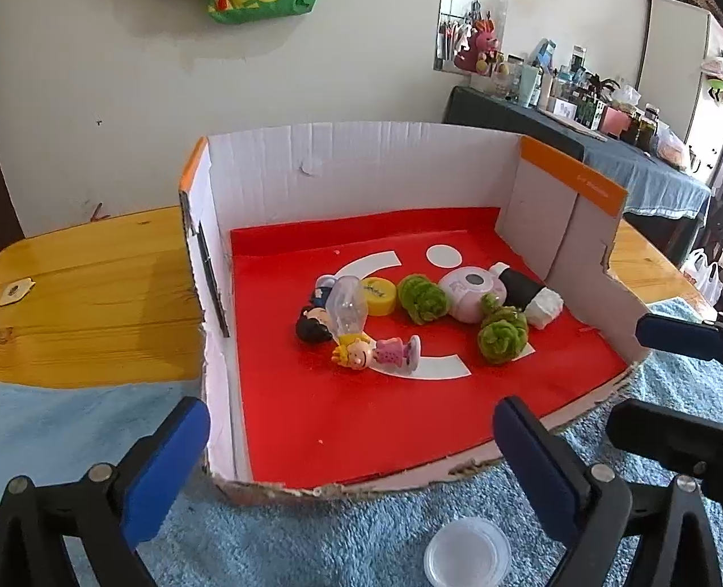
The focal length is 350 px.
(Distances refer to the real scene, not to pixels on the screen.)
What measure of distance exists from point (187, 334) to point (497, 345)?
0.682ft

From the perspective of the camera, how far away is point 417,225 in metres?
0.32

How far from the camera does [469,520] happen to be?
13.6cm

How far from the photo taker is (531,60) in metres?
1.06

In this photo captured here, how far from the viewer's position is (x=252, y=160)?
0.24 meters

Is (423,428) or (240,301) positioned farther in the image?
(240,301)

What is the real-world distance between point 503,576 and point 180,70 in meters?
1.32

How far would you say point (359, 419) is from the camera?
178 mm

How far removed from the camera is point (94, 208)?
1.03 meters

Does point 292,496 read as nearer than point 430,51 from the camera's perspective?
Yes

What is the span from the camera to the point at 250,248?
0.905 ft

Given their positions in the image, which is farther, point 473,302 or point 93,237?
point 93,237

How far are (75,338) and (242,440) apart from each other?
6.92 inches

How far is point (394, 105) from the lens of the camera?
1127mm

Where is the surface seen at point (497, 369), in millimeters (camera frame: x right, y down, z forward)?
(88, 48, 208)

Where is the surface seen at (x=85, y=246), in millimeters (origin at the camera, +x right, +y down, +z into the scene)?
(-311, -55, 300)

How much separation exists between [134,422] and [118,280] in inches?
6.31

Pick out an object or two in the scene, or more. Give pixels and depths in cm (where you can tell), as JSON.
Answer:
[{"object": "open cardboard box", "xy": [565, 224], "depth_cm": 25.5}, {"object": "small tag", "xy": [15, 293]}, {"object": "wooden table", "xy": [84, 304], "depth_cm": 23.5}, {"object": "clear plastic cup", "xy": [465, 556]}, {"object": "blonde doll", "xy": [377, 351], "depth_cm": 20.0}, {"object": "clear bottle", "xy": [347, 306]}]
